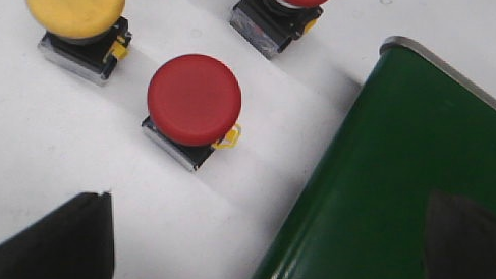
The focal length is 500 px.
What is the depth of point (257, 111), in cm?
28.4
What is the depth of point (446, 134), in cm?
23.2
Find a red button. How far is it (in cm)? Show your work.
Pixel: (194, 91)
Edges: (148, 99), (240, 99)
Size in the image = 240 - 148 = 92 px
True size ≈ 3.7 cm
Depth = focal length · true size / size in the image = 500 · 3.7 / 92 = 20.1 cm
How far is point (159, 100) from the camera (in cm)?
19.7
